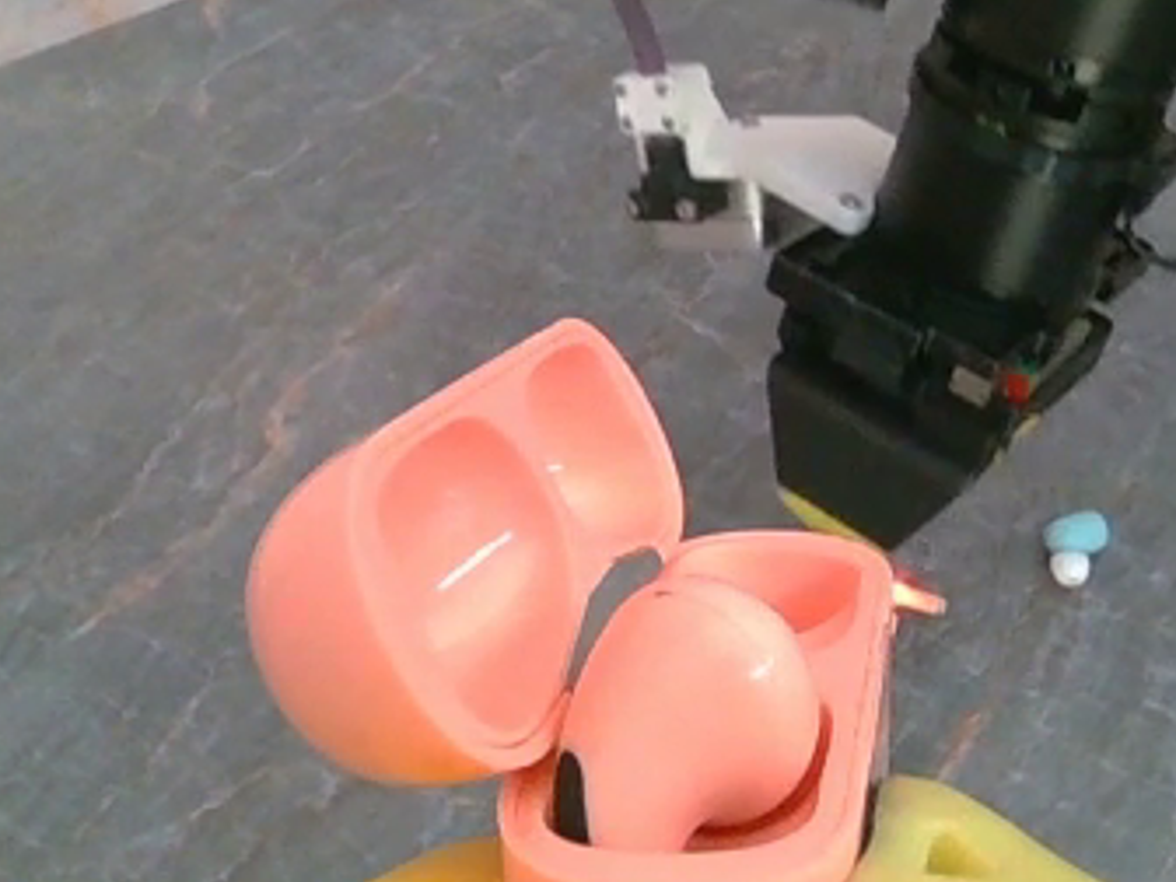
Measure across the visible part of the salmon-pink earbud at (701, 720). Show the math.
True size ≈ 1.5 cm
Edges: (571, 699), (816, 739)
Size in the image = √((816 − 571)² + (739 − 699)²) = 248 px
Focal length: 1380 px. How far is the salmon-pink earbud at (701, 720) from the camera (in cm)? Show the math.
Depth = focal length × true size ÷ size in the image = 1380 × 1.5 ÷ 248 = 8.3 cm
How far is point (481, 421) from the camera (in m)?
0.093
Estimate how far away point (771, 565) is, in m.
0.116
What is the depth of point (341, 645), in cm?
7.5
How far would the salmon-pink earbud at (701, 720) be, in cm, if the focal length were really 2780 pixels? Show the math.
Depth = focal length × true size ÷ size in the image = 2780 × 1.5 ÷ 248 = 16.8 cm
